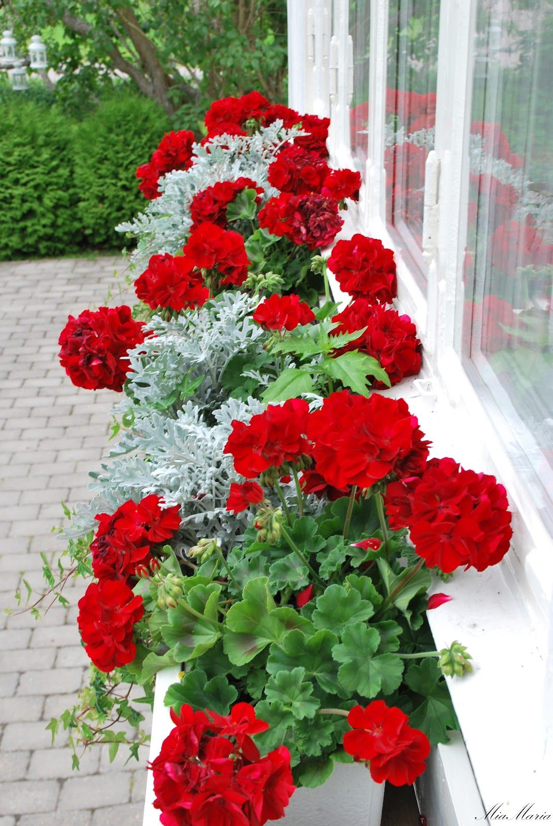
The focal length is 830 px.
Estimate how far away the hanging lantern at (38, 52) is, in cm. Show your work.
Edges: (35, 34), (39, 70)
Real size ≈ 34.4 cm
Apparent size = √((39 − 35)² + (70 − 34)²) = 36 px
Depth = focal length × real size ÷ apparent size = 830 × 34.4 ÷ 36 = 793.1 cm
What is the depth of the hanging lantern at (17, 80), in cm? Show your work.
Edges: (17, 66), (17, 90)
Real size ≈ 25.2 cm
Apparent size = 90 − 66 = 24 px
Depth = focal length × real size ÷ apparent size = 830 × 25.2 ÷ 24 = 871.5 cm
